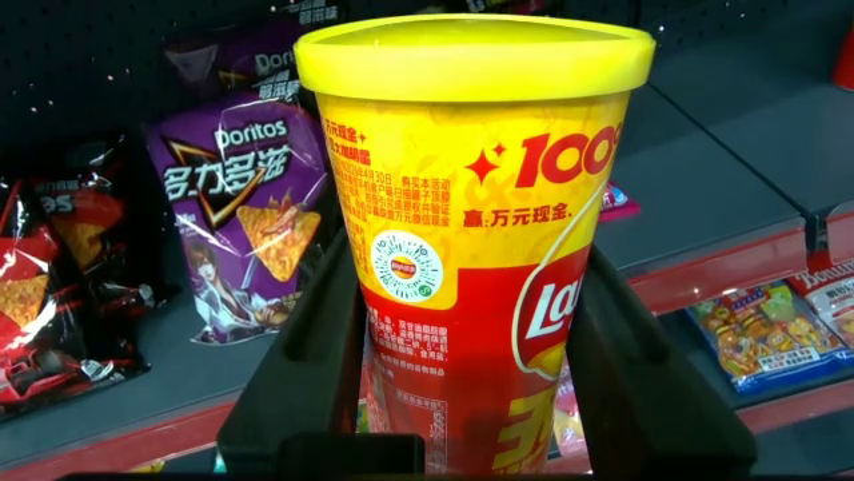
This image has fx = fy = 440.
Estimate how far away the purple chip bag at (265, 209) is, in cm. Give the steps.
Actual size ≈ 12.8 cm
Endpoints: (179, 230), (316, 198)
Size in pixels = √((316 − 179)² + (230 − 198)²) = 141 px
Distance = focal length × actual size ÷ size in pixels = 440 × 12.8 ÷ 141 = 39.9 cm
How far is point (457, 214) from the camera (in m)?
0.069
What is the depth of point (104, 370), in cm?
44.0
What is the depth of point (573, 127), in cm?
6.4
